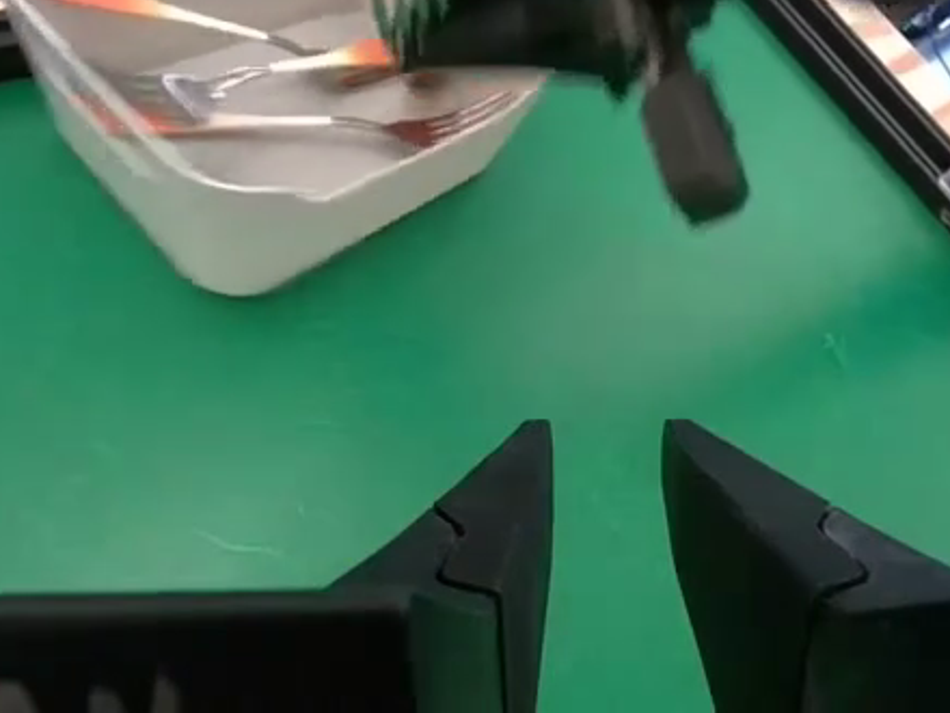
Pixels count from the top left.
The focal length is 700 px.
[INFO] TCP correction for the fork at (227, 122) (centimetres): 15.7 to the left and 3.6 up
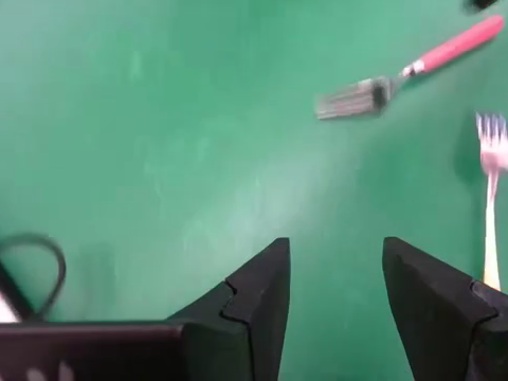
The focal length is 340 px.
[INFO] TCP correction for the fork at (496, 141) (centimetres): 14.1 to the right and 0.2 up
